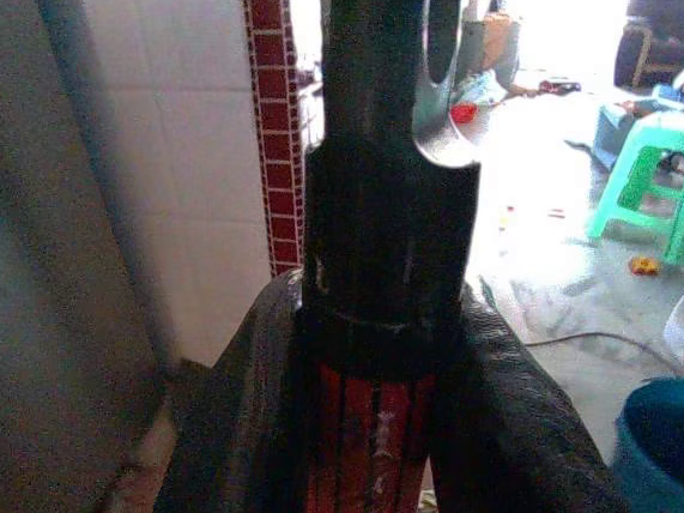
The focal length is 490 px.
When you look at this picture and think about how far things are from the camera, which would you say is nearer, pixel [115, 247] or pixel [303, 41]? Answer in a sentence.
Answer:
Of pixel [115, 247] and pixel [303, 41], the shallower in depth is pixel [303, 41].
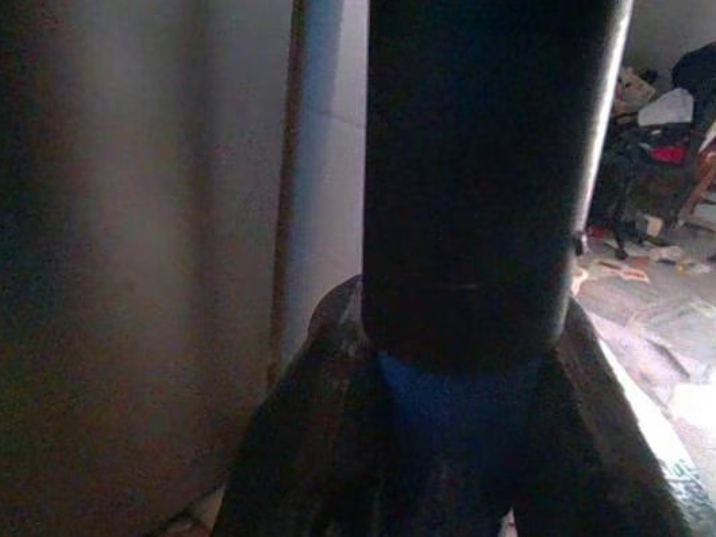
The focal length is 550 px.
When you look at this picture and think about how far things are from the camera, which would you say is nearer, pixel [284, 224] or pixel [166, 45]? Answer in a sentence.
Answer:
Of pixel [284, 224] and pixel [166, 45], the shallower in depth is pixel [166, 45].
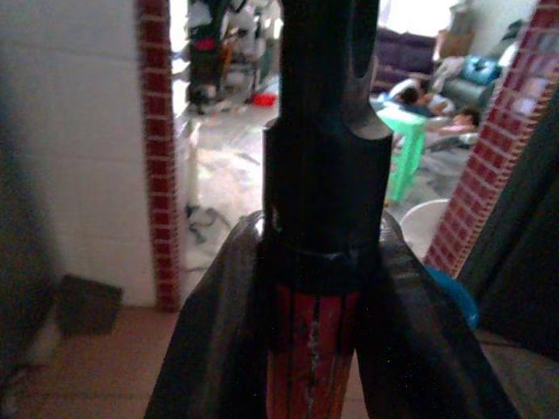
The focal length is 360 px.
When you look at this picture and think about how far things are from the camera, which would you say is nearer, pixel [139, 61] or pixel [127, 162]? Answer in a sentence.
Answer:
Of pixel [139, 61] and pixel [127, 162], the shallower in depth is pixel [139, 61].
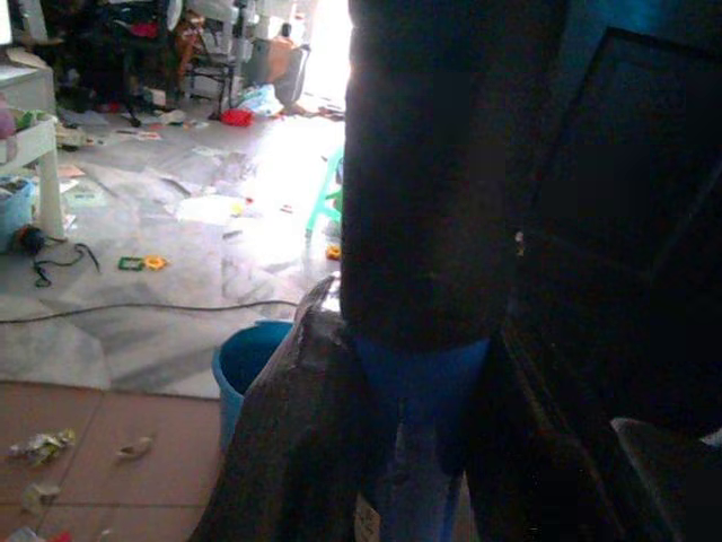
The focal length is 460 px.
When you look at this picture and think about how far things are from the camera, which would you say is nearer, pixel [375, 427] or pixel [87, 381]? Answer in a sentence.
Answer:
Of pixel [375, 427] and pixel [87, 381], the shallower in depth is pixel [375, 427].
